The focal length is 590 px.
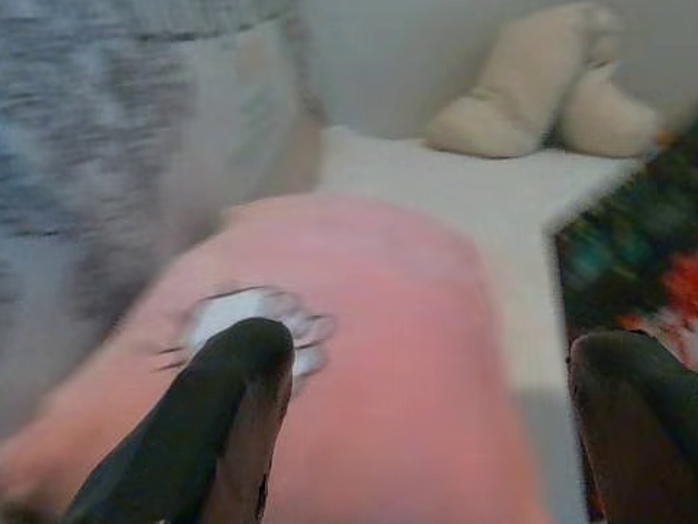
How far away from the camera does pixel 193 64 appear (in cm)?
57.7

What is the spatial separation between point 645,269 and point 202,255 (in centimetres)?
26.3

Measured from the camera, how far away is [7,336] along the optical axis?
268mm

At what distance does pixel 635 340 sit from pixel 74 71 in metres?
0.354

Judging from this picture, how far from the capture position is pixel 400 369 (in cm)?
30.4

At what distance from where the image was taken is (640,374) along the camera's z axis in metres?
0.079

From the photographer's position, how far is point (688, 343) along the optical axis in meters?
0.272

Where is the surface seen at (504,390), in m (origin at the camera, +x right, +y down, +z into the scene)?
(0.091, 0.075, 0.338)

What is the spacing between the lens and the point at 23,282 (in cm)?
28.3

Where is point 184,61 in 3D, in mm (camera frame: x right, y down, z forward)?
(-146, -179, 549)

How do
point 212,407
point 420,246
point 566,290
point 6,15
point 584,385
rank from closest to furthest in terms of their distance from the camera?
1. point 212,407
2. point 584,385
3. point 6,15
4. point 566,290
5. point 420,246

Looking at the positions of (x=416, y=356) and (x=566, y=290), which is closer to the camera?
(x=416, y=356)

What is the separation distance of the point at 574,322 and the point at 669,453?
0.307 m

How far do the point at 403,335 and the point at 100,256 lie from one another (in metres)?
0.182

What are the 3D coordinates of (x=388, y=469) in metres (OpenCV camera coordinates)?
(0.018, 0.094, 0.264)

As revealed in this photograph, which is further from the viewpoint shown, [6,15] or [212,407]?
[6,15]

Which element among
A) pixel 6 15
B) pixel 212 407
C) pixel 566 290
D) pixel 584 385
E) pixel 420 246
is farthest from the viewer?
pixel 420 246

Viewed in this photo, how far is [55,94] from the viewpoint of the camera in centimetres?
32.9

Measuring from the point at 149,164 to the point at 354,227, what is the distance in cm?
15.5

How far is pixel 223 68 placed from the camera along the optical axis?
2.236 feet

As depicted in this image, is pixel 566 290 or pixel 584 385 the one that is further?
pixel 566 290

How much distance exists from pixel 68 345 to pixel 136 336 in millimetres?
36

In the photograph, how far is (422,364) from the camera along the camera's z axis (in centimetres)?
31.3
